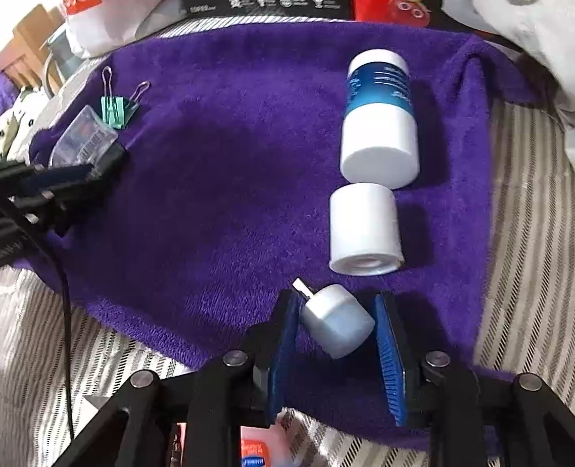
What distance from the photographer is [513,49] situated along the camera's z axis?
0.465 ft

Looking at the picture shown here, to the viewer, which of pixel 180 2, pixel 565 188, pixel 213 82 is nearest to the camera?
pixel 565 188

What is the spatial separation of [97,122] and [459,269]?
25.6 cm

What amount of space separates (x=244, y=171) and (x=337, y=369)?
0.379 ft

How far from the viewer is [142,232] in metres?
0.177

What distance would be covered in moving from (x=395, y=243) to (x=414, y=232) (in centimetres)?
2.8

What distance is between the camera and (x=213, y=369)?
0.077 m

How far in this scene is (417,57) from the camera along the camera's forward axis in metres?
0.157

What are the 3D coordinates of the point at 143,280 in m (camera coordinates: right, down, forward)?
(-0.083, 0.027, 0.164)

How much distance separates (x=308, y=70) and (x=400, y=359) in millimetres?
190

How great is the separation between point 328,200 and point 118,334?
0.470ft

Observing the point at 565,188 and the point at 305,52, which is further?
the point at 305,52

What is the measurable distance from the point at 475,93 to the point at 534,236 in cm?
8.0

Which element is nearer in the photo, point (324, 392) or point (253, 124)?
point (324, 392)

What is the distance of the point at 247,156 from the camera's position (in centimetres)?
17.8

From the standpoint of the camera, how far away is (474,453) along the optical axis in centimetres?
4.1

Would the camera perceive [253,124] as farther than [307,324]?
Yes

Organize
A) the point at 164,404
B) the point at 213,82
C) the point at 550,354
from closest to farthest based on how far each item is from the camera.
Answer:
the point at 164,404
the point at 550,354
the point at 213,82

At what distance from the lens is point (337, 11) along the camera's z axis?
0.226m

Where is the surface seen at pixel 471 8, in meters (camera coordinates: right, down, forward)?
(0.120, -0.157, 0.144)

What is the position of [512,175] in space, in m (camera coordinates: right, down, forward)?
(0.124, -0.032, 0.137)

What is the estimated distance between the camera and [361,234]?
114 millimetres

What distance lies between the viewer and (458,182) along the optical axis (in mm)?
117
